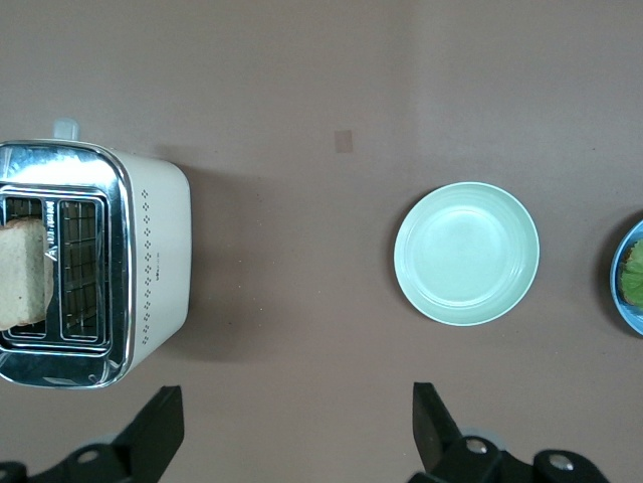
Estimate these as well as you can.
Robot: what's my move to the bread slice at column 23, row 274 in my own frame, on all axes?
A. right: 11.1 inches / up: 0.6 inches / forward: 8.3 inches
B. left: 11.1 inches / up: 0.6 inches / forward: 8.3 inches
Answer:
B. left: 11.1 inches / up: 0.6 inches / forward: 8.3 inches
Along the approach direction, how far is the toaster at column 151, row 268 past the fingertips?
A. 5.8 inches
B. 10.0 inches
Answer:
B. 10.0 inches
Up-down offset from the TCP line to the toaster at column 151, row 268, per the wrist camera? In inches, please.
Answer:
up: 0.6 inches
How far is the toaster at column 151, row 268 laterally from where the fingertips are?
A. left: 6.9 inches
B. right: 6.9 inches
Answer:
A. left: 6.9 inches
